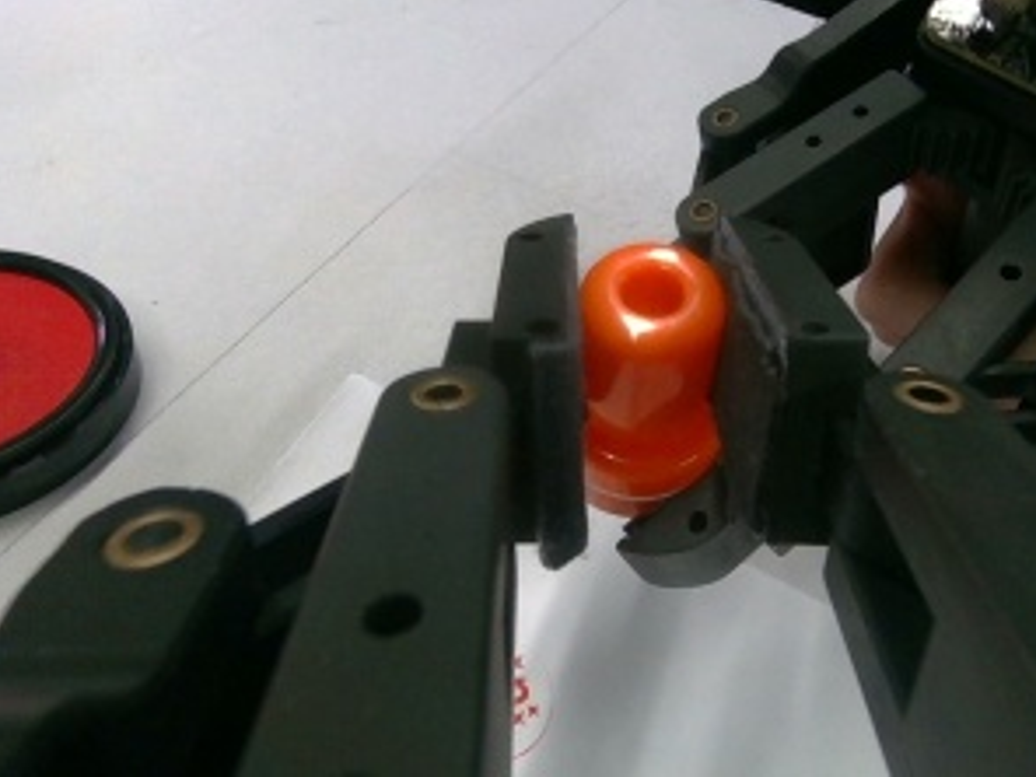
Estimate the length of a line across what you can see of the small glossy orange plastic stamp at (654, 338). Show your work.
Real size ≈ 3.6 cm
Edge pixels: (654, 243), (654, 502)
Size in pixels = 502 - 243 = 259 px
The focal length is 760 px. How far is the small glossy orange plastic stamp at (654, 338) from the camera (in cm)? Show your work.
Depth = focal length * real size / size in pixels = 760 * 3.6 / 259 = 10.6 cm
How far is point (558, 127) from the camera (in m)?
0.289
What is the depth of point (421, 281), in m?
0.218
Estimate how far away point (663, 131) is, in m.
0.305
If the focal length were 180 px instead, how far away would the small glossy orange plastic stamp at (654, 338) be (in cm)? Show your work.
Depth = focal length * real size / size in pixels = 180 * 3.6 / 259 = 2.5 cm
